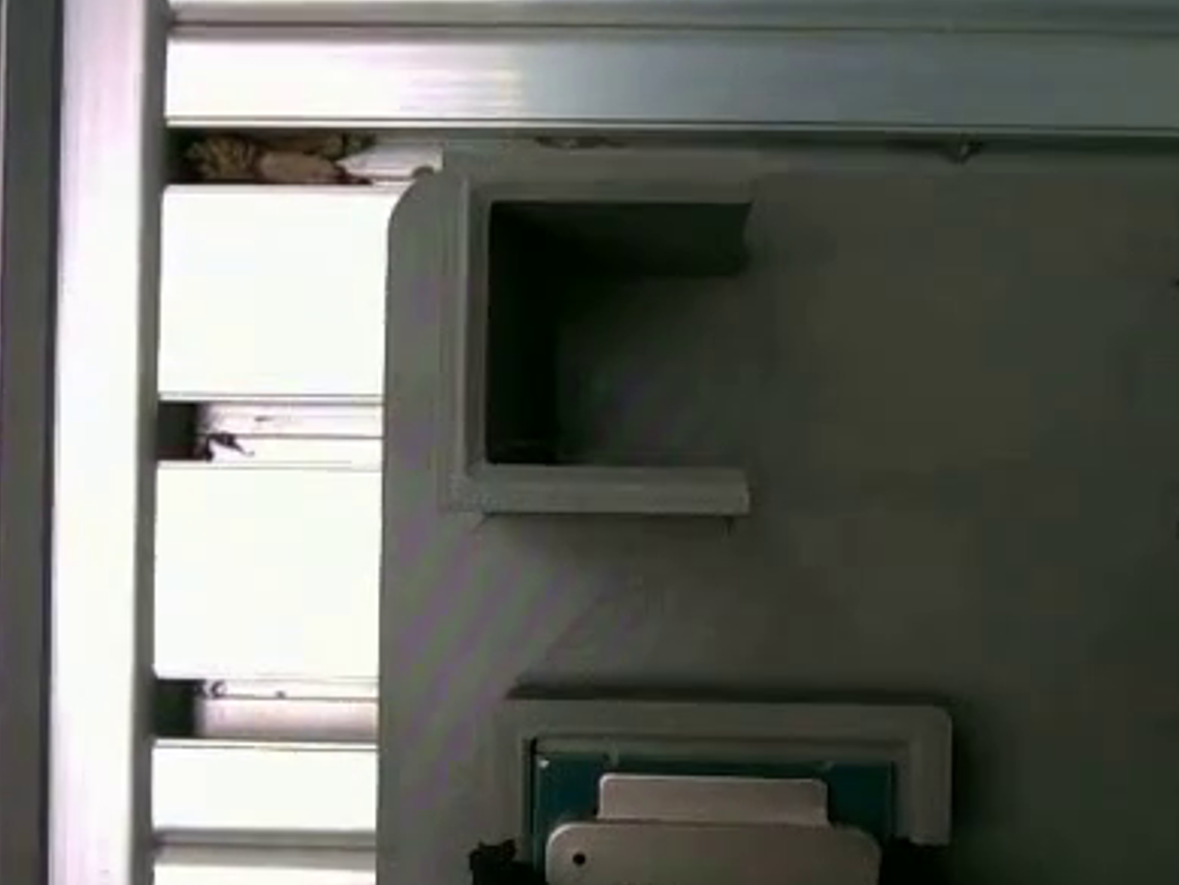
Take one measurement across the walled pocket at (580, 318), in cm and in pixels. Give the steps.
Real size: about 3.6 cm
Endpoints: (577, 178), (585, 515)
Size in pixels = sqrt((585 - 577)^2 + (515 - 178)^2) = 337 px
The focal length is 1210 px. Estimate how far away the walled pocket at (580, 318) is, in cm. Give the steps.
Depth = focal length * real size / size in pixels = 1210 * 3.6 / 337 = 12.9 cm
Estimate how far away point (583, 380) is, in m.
0.166
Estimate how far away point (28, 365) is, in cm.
17.4
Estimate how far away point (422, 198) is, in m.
0.166
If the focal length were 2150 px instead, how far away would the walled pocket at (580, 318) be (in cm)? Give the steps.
Depth = focal length * real size / size in pixels = 2150 * 3.6 / 337 = 23.0 cm
